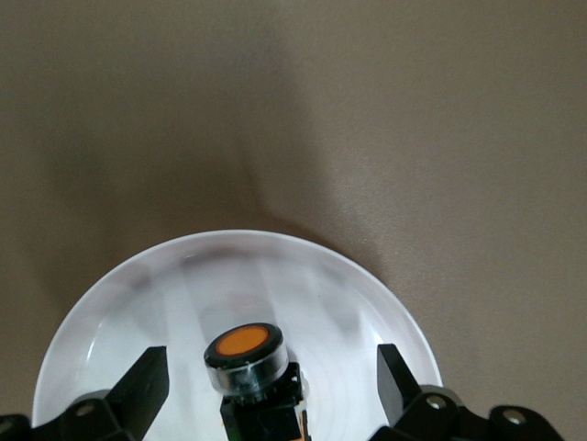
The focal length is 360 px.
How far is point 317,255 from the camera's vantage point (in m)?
0.155

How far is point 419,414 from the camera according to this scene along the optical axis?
98 millimetres

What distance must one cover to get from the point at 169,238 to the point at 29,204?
6.6cm

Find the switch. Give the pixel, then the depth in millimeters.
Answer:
(243, 351), 145 millimeters

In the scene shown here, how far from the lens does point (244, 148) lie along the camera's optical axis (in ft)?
0.531

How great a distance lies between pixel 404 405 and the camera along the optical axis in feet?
0.369

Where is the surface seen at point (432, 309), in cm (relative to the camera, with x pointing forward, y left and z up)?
(17.2, -6.6, -4.2)

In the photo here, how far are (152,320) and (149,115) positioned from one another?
9.5cm

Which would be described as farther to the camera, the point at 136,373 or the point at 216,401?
the point at 216,401

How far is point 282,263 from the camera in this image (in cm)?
16.2

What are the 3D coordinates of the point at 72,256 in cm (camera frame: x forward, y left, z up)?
(16.5, 10.5, -1.6)

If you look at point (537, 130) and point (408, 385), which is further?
point (537, 130)

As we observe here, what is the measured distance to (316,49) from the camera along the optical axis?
0.158m

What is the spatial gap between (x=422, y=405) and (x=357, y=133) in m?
0.111

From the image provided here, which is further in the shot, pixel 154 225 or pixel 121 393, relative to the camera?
pixel 154 225

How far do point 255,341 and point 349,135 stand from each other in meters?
0.100

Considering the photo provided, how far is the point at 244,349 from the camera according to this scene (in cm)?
14.6

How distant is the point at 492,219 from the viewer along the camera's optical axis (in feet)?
0.550
